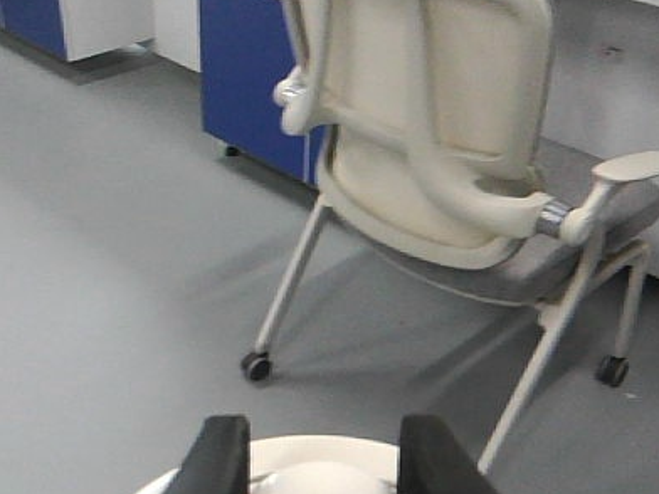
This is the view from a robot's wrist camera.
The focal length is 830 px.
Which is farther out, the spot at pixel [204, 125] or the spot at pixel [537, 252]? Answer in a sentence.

Between the spot at pixel [537, 252] and the spot at pixel [204, 125], the one that lies farther from the camera is the spot at pixel [204, 125].

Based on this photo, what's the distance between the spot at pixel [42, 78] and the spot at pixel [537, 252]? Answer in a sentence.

As the crow flies, the spot at pixel [42, 78] to the spot at pixel [537, 252] is 2.10 m.

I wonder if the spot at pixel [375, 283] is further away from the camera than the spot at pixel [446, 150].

Yes

